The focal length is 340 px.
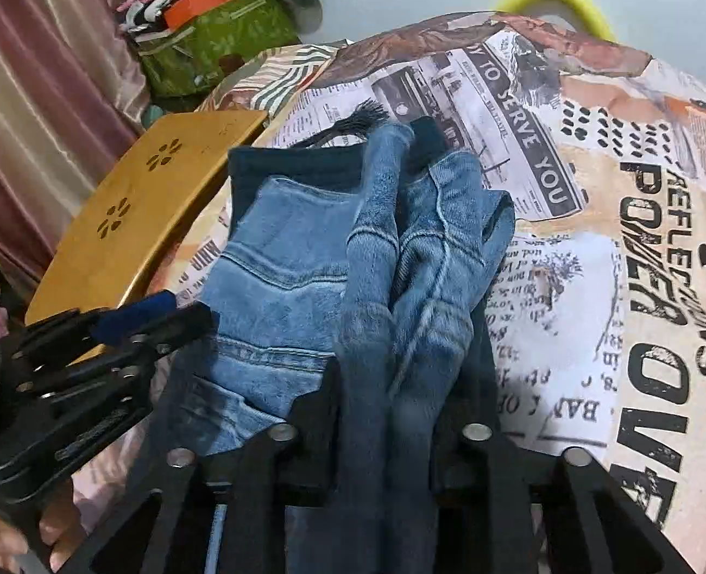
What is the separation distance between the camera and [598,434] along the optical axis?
3.87 inches

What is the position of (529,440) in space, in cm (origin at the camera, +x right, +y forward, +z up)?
(7.1, 11.4, -6.4)

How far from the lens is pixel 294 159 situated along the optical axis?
247 mm

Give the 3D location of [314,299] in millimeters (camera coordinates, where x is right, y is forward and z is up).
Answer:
(-19, 167, -6)

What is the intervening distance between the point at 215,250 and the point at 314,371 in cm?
18.9

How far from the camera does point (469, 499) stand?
0.208ft

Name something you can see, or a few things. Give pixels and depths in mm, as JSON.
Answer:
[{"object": "jeans", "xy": [297, 265], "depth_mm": 185}, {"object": "bed", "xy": [629, 254], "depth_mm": 167}]

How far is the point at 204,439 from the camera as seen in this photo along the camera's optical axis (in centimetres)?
16.2

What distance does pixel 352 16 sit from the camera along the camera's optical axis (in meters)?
1.004

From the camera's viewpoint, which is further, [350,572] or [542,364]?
[542,364]

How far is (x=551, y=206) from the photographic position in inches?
9.57

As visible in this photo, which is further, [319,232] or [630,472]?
[319,232]

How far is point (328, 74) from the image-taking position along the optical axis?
0.363m

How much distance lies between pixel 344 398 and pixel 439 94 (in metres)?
0.313

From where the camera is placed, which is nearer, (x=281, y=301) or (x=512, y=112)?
(x=281, y=301)

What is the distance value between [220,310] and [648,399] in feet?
0.745

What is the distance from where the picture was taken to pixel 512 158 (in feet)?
0.862

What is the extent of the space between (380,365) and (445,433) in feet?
0.100
